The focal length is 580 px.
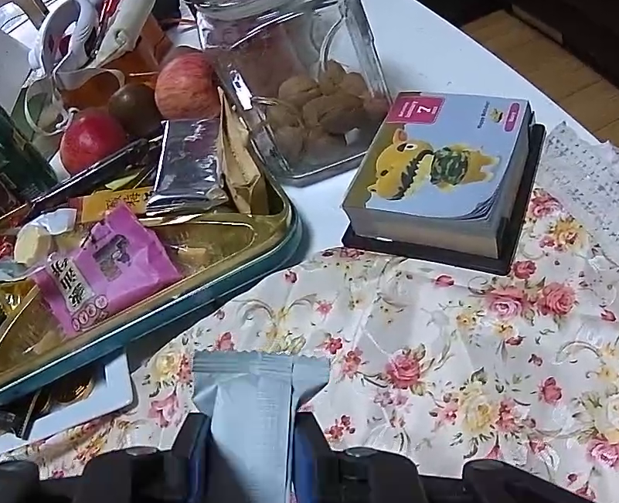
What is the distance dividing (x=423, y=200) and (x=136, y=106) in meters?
0.354

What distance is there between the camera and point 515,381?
0.323 m

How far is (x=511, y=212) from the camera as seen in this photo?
0.403 m

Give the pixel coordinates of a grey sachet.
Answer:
(258, 421)

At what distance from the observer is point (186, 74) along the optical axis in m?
0.555

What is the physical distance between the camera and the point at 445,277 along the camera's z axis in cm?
39.0

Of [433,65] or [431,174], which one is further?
[433,65]

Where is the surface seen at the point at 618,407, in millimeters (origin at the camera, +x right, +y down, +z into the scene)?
(181, 86, 291)

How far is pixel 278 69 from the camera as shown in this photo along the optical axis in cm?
42.1

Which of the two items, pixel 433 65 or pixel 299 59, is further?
pixel 433 65

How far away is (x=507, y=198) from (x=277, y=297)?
0.573 ft

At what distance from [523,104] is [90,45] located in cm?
53.1

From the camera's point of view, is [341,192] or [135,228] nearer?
[135,228]

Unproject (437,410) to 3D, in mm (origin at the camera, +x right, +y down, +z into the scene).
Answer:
(78, 94, 332)

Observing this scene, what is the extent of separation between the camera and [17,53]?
71.7 centimetres

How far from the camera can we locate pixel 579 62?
0.921 metres

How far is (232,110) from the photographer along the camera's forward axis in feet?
1.558

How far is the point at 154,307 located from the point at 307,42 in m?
0.224
